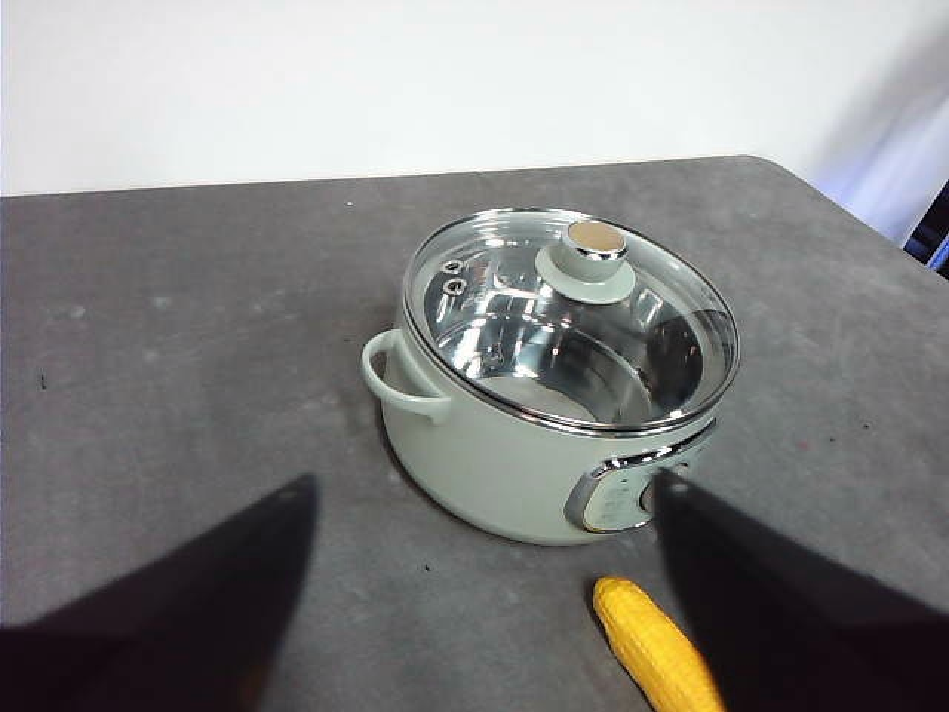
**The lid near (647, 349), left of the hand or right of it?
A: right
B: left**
A

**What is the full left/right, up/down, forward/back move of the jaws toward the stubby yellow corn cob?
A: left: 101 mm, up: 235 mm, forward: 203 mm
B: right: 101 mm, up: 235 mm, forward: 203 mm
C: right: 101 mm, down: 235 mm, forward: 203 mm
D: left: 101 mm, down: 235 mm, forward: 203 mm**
C

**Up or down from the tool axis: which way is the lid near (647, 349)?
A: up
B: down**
B

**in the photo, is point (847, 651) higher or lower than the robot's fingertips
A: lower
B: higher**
A

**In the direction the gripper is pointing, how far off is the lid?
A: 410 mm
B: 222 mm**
A

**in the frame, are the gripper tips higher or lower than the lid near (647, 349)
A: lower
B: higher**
A

